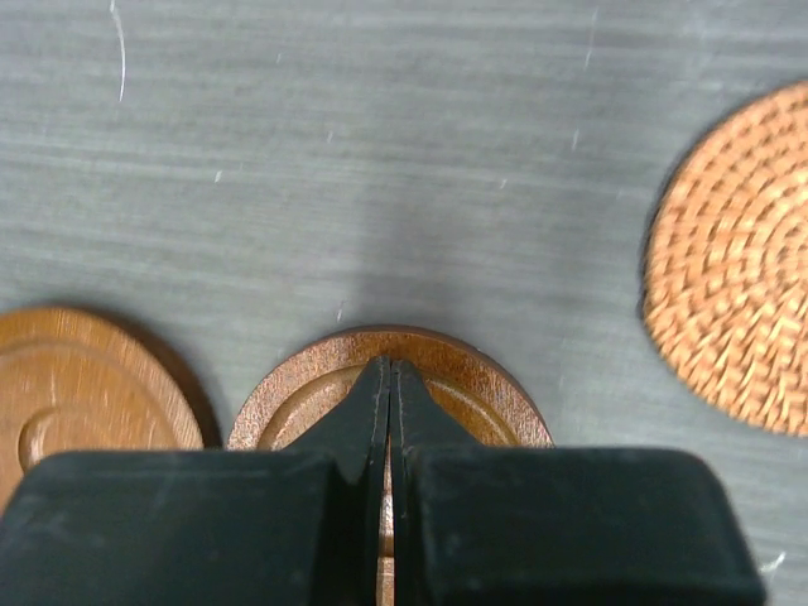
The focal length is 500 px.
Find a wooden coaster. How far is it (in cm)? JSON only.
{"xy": [82, 385], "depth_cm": 16.8}
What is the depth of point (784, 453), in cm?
14.8
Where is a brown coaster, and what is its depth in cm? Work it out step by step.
Location: (727, 249)
Edges: (726, 121), (726, 410)
Span in pixels = 410 − 121 = 289 px
True span ≈ 8.2 cm
Depth = focal length × true span ÷ span in pixels = 500 × 8.2 ÷ 289 = 14.2 cm
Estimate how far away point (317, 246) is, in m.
0.159
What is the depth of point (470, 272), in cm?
15.3
